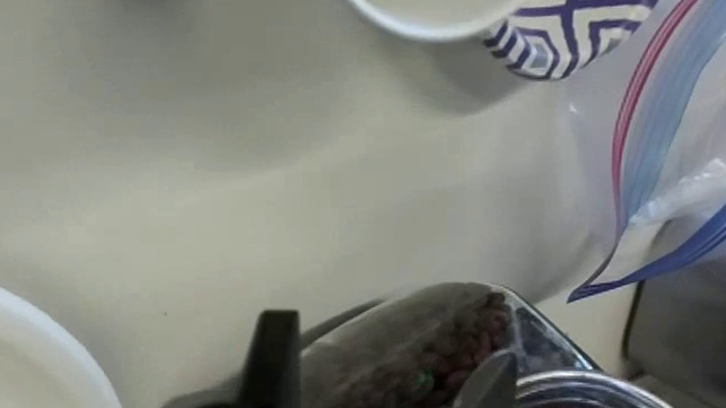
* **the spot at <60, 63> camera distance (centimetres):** 24
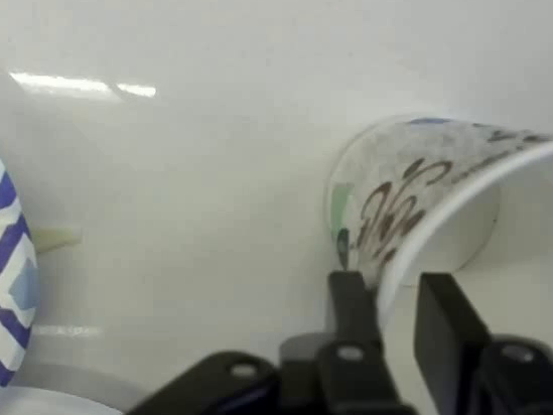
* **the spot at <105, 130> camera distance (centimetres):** 25
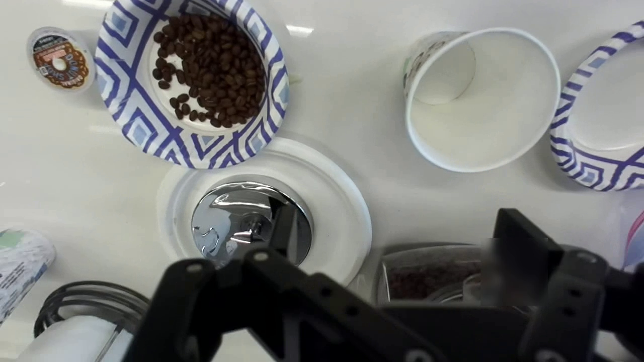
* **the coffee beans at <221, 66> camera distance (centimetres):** 31
